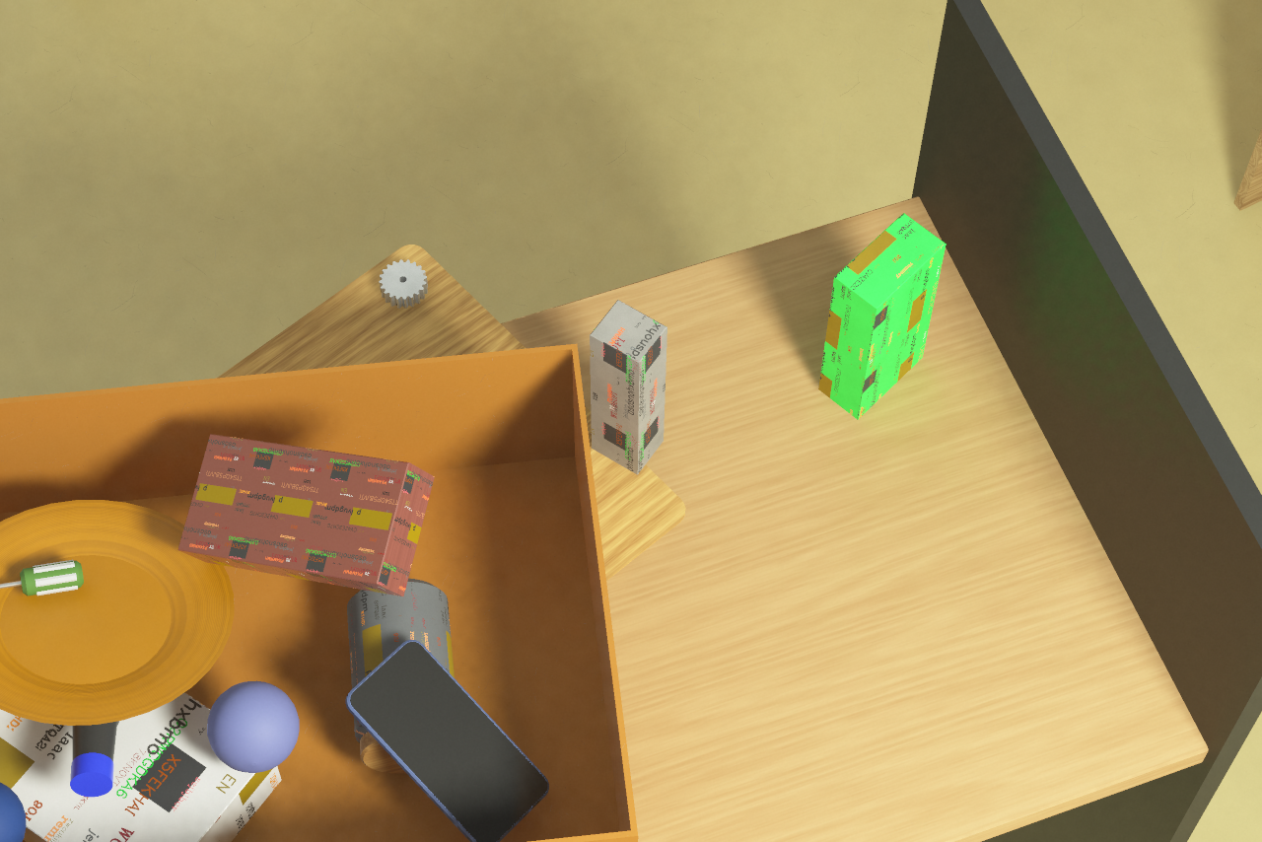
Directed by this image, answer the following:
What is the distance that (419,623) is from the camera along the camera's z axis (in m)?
1.84

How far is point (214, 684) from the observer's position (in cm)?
189.6

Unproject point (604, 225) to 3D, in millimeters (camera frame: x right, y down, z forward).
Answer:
(-33, -244, 3030)

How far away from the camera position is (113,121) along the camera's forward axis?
3107 mm

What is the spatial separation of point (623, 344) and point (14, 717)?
1.762 ft

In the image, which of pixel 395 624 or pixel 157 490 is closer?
pixel 395 624

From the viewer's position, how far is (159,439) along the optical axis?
1901mm

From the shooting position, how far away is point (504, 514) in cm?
197.4

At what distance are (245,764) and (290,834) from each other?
0.10m

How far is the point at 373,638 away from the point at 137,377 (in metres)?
1.17

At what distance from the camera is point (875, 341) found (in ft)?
6.33

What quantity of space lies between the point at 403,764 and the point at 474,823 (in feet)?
0.22

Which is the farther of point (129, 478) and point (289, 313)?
point (289, 313)

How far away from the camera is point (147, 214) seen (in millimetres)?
3034

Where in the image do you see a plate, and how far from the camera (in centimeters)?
(111,621), 179.5 centimeters

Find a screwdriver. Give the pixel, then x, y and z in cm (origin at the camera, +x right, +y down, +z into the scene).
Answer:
(49,578), at (-42.9, 11.6, 179.1)

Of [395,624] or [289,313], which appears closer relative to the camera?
[395,624]

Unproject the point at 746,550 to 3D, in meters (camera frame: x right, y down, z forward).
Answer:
(0.094, 0.105, 1.965)

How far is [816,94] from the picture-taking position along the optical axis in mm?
3136
